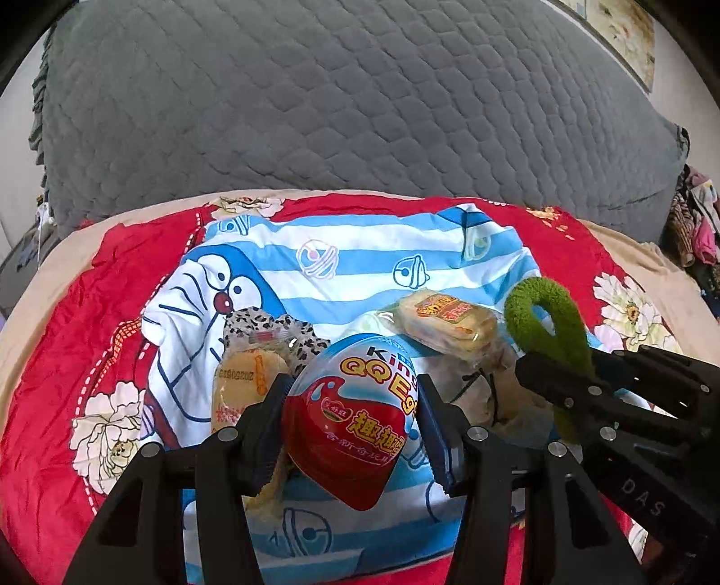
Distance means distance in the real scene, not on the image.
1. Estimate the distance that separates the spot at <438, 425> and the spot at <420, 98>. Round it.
0.47 m
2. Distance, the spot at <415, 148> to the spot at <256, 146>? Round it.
0.26 m
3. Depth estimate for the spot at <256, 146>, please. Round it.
0.36 m
